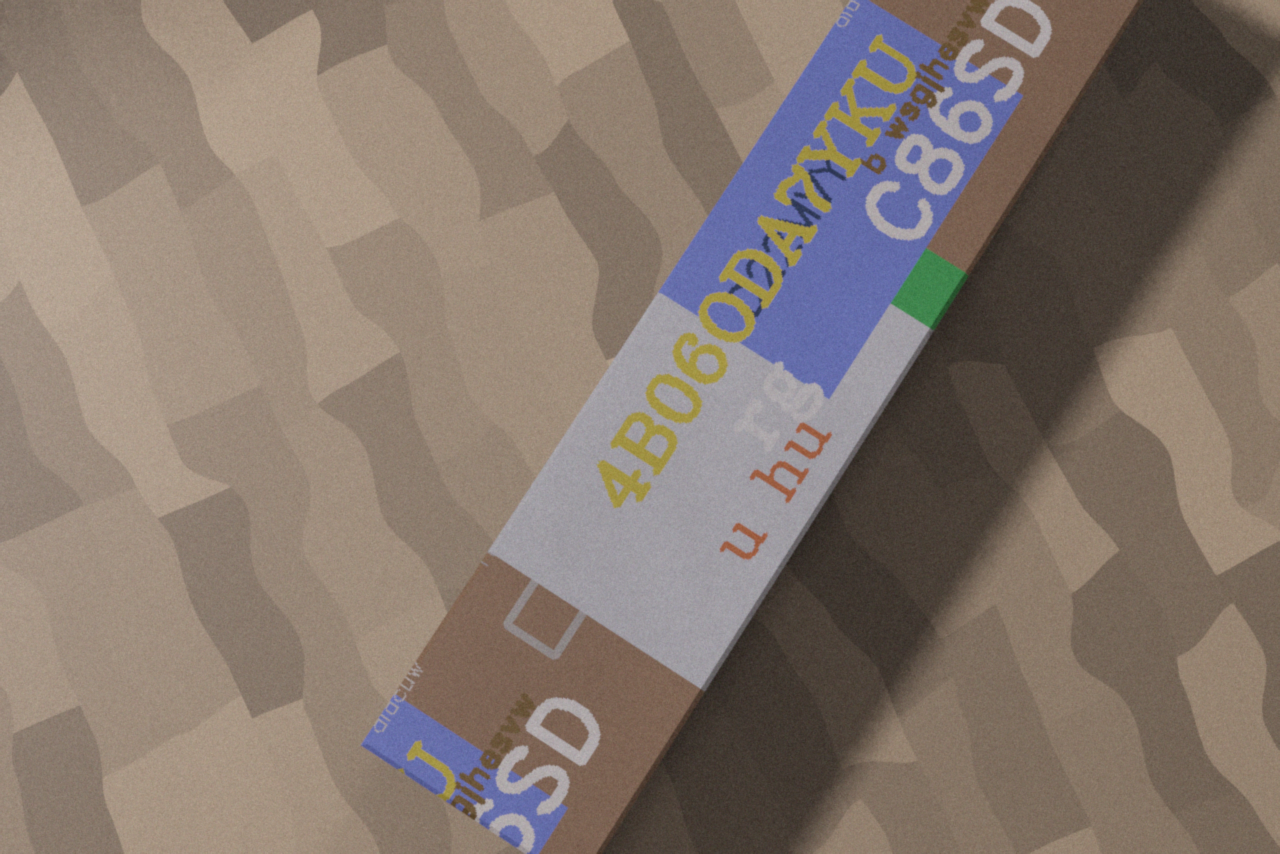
Prompt: Work out how far the point at x=1140, y=601 is from the camera's viewpoint. (in cm) A rough figure will do.
Response: 37 cm.

Prompt: Work out how far the point at x=1182, y=132 is from the camera's viewpoint. (in cm) A rough figure will do.
Response: 38 cm.

Prompt: Work out how far the point at x=852, y=159 is from the camera's viewpoint. (in cm) A rough figure will do.
Response: 33 cm.

Prompt: Work out how far the point at x=1009, y=189 is from the camera's viewpoint. (in cm) A rough figure will do.
Response: 33 cm.

Prompt: Work out how far the point at x=939, y=40 is from the camera's viewpoint. (in cm) A rough figure will do.
Response: 33 cm.

